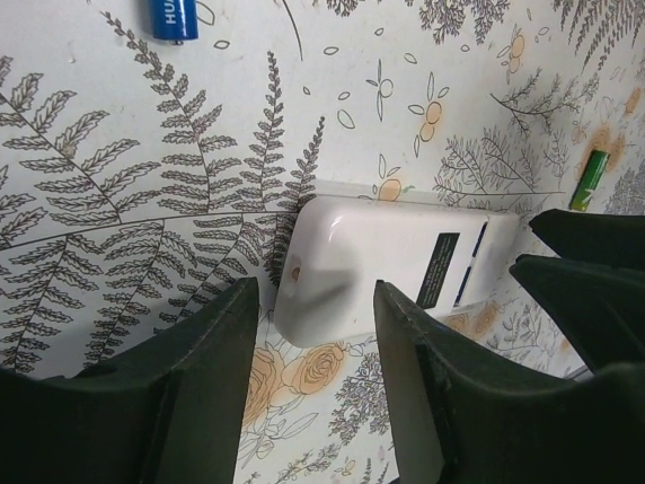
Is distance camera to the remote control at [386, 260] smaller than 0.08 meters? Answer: nope
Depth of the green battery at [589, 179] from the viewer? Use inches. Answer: 12.0 inches or so.
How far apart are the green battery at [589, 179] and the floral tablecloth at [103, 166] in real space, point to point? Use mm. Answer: Somewhere around 312 millimeters.
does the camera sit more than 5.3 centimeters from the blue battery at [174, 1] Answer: yep
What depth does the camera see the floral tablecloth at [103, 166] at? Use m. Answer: 0.106 meters.
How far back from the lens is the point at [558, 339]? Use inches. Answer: About 16.9 inches.
